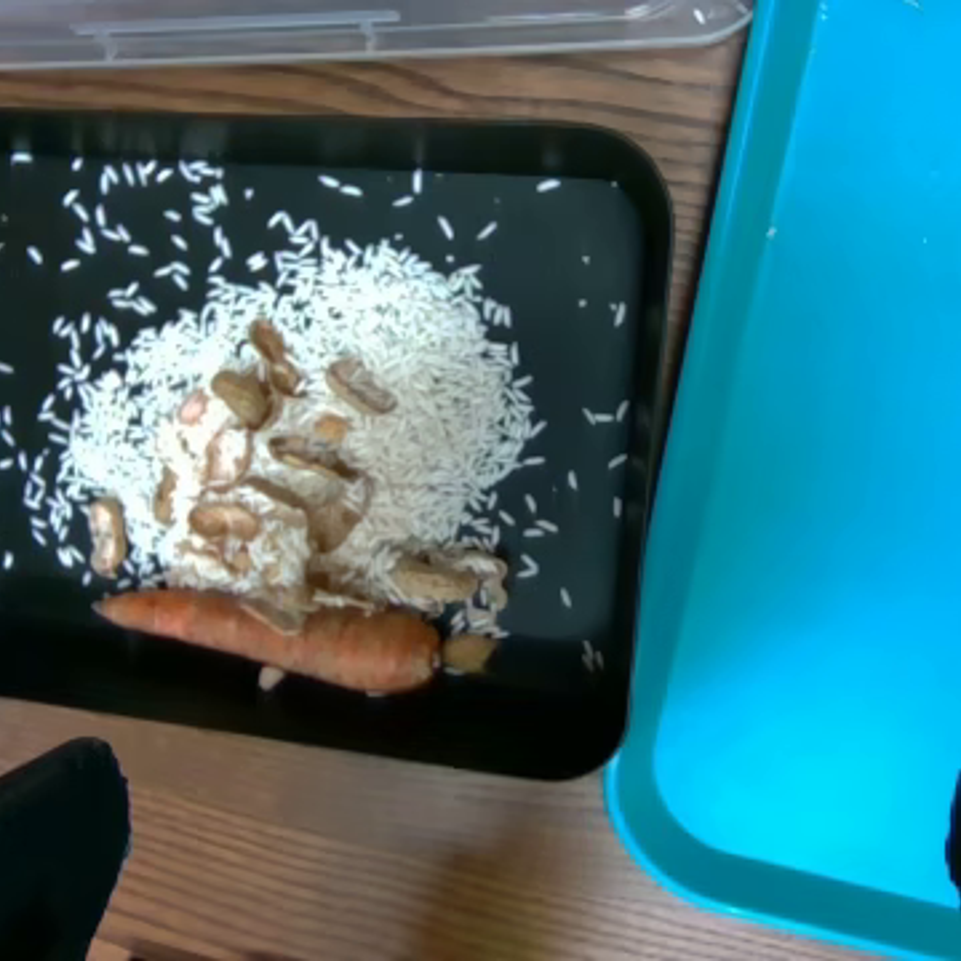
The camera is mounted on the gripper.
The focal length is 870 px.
what sideways move puts the gripper in line with the black tray seen at [524, 722]? Tell me briefly.
=> Best guess: 0.6 cm to the left.
